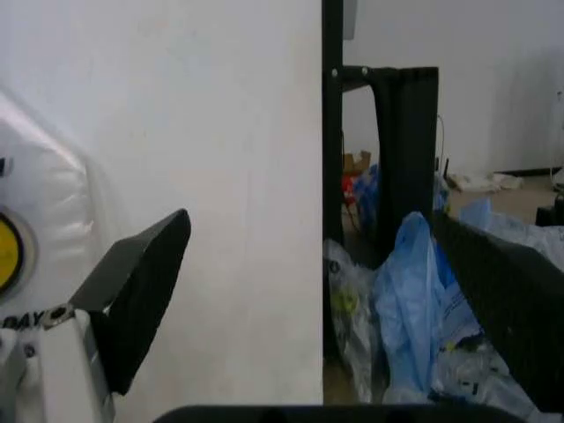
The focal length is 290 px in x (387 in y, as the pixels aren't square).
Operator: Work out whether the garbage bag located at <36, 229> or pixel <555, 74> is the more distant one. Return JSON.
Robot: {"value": "pixel <555, 74>"}
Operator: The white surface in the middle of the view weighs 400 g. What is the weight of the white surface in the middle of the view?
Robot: The white surface weighs 400 g.
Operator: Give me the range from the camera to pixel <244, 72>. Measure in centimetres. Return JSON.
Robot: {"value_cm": 39.7}
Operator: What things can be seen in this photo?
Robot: Plastic bags, a white surface, black gripper fingers, a wall, floor
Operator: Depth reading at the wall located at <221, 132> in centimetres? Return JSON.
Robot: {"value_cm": 40.9}
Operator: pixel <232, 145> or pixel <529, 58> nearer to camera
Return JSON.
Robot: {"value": "pixel <232, 145>"}
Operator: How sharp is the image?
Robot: Slightly blurry and low resolution
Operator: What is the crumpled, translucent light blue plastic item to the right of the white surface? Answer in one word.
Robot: Bag
